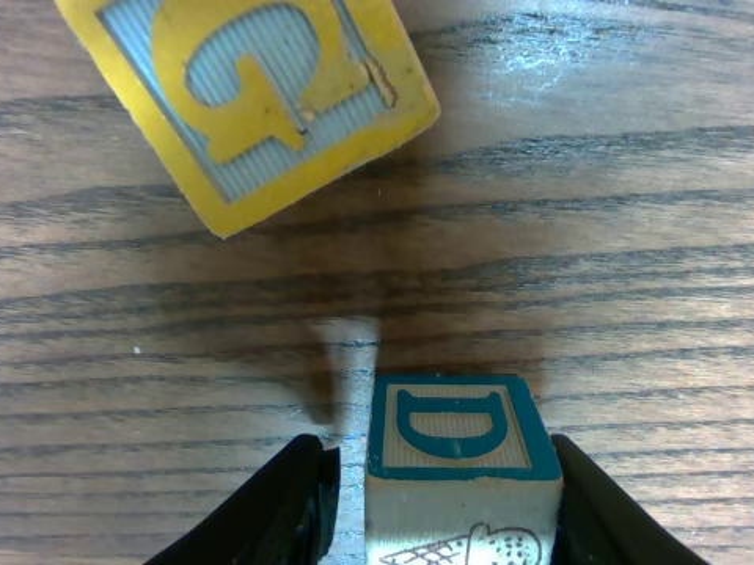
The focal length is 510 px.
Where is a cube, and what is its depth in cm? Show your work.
Position in the image: (464, 479)
Edges: (366, 470), (560, 470)
Size in pixels = 560 − 366 = 194 px
Physical size ≈ 2.9 cm
Distance = focal length × physical size / size in pixels = 510 × 2.9 / 194 = 7.6 cm
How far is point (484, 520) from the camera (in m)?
0.074
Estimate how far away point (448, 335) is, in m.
0.098
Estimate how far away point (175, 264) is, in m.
0.091
